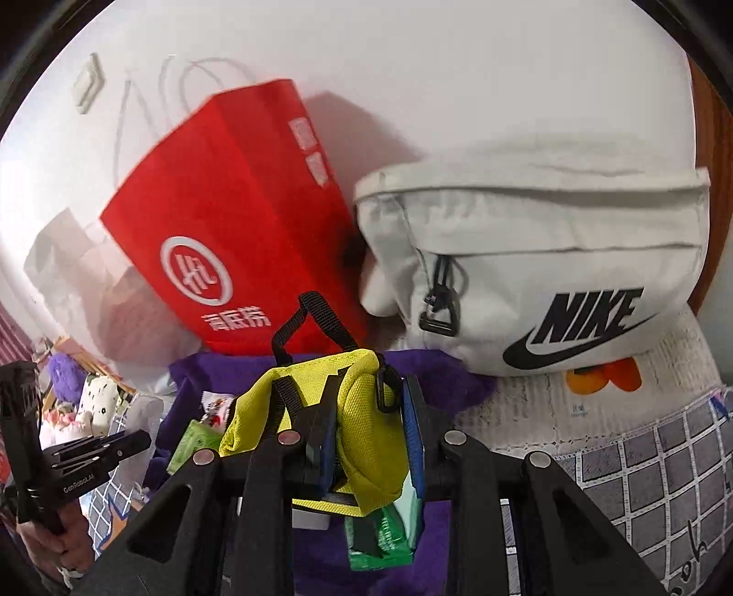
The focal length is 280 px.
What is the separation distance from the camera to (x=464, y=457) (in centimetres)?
6.9

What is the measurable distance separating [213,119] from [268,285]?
13.8cm

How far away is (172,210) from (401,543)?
300 mm

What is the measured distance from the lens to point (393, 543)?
0.143 meters

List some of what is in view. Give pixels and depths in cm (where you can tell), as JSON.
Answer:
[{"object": "green packet", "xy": [380, 550], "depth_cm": 14.5}, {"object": "yellow mesh pouch", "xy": [362, 440]}, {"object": "grey Nike bag", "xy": [550, 257], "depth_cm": 14.9}]

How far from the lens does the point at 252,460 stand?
2.57 inches

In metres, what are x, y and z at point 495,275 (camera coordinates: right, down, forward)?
(0.079, -0.024, 0.168)

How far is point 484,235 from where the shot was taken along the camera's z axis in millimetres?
160

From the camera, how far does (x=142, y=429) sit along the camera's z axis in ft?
0.600

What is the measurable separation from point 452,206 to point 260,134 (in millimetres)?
141

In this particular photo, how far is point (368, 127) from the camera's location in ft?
0.747

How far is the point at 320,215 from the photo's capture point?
0.746 ft

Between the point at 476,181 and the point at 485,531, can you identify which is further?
the point at 476,181

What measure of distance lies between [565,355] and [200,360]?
412 millimetres

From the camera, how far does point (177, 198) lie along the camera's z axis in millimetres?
168

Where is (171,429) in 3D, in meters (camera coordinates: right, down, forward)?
(-0.252, 0.147, 0.265)

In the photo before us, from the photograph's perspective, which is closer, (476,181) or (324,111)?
(476,181)

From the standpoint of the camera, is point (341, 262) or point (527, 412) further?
point (341, 262)
